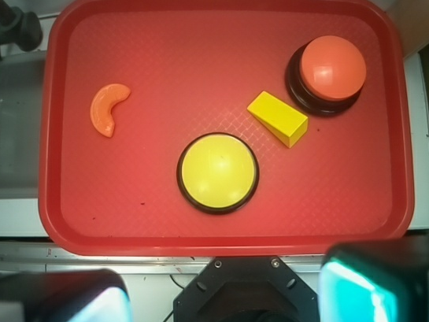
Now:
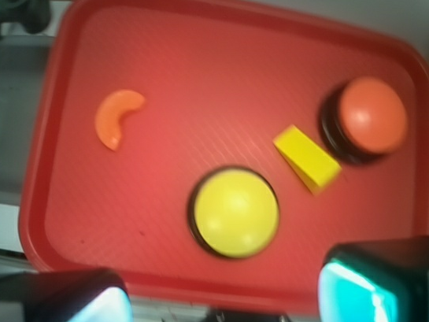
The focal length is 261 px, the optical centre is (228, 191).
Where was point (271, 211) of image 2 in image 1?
[249, 166]
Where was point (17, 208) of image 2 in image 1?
[36, 199]
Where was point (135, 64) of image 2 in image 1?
[117, 61]
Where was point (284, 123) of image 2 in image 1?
[255, 90]
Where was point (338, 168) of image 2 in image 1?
[308, 121]
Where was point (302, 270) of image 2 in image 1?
[289, 218]
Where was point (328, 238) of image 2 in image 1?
[310, 186]
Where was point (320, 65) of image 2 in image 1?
[282, 33]
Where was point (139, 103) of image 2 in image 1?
[125, 94]
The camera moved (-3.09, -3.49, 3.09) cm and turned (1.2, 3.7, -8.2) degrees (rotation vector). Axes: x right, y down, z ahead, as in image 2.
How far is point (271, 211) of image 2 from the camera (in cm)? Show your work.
In image 1: (249, 166)
Lens distortion: small
Without the rotation = (249, 166) rotated by (-1.2, -3.7, 8.2) degrees = (235, 174)
Disparity in y = 174 - 211 = -37 px
Pixels from centre = 174 - 191 = -17 px
Depth = (focal length * move down - pixels from centre * move ahead) / disparity = (261 * (-3.49) - (-17) * 3.09) / (-37) = (-910.89 - (-52.53)) / (-37) = -858.36 / (-37) = 23.2 cm
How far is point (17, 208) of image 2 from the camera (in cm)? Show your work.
In image 1: (36, 199)
Lens distortion: too large to triangulate
Depth by eye ~ 24.1 cm
